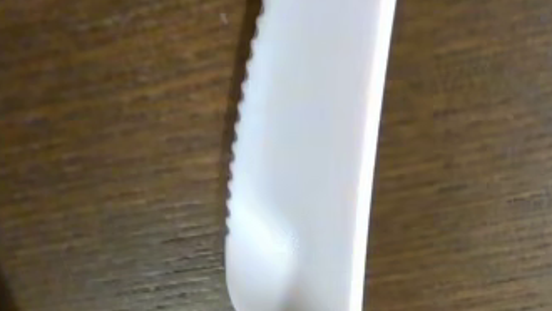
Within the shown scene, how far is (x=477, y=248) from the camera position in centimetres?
8.2

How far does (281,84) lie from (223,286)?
36mm

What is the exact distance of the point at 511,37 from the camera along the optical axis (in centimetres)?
7.2

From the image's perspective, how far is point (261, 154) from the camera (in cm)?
8.0

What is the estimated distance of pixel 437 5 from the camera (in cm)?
7.2

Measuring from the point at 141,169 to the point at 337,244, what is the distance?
0.032 metres

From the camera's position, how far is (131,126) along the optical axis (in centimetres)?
8.4

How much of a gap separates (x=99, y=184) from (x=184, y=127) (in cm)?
1.7

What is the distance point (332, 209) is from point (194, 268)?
2.6cm

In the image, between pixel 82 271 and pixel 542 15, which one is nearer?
pixel 542 15

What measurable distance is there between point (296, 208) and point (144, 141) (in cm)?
2.5

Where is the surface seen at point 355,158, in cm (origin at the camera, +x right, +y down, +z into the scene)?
(1.2, 0.0, 7.9)

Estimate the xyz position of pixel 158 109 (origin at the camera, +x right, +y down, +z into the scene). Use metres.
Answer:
(-0.017, -0.006, 0.082)

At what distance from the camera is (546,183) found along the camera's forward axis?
3.03 inches

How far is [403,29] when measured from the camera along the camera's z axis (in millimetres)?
74

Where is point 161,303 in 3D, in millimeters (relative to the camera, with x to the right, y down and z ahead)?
(-19, 25, 93)

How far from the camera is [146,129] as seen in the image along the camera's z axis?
0.274 feet

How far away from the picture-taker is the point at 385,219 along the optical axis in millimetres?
82
